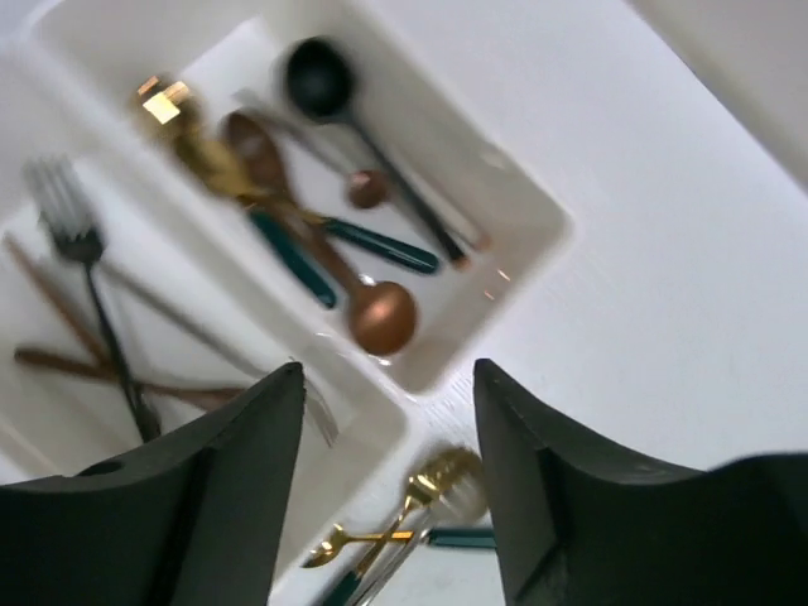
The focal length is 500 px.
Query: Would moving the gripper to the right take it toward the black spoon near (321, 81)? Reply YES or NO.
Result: NO
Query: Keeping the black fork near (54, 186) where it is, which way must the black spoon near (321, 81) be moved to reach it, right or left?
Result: left
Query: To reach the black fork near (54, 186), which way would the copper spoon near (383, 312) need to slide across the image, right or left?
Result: left
